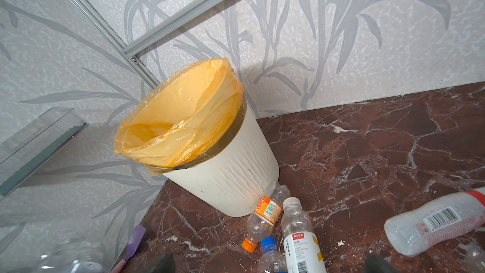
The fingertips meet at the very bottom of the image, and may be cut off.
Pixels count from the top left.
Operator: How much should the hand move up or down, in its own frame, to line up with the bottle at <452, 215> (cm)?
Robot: Down by 11.7 cm.
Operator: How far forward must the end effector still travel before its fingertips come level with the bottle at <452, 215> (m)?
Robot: Approximately 0.154 m.
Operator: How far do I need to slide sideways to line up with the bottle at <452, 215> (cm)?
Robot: Right by 27.4 cm.
